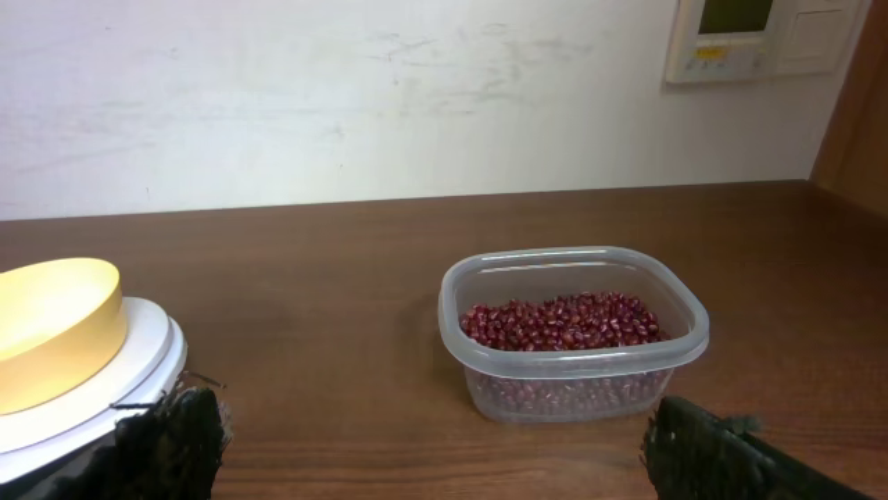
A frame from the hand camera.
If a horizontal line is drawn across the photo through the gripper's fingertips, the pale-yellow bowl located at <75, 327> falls above it.
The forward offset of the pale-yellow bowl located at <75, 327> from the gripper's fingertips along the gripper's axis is 14.7 cm.
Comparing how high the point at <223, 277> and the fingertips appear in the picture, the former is higher.
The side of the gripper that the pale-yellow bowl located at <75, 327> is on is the left.
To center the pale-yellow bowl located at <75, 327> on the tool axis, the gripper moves 21.7 cm left and 8.0 cm down.
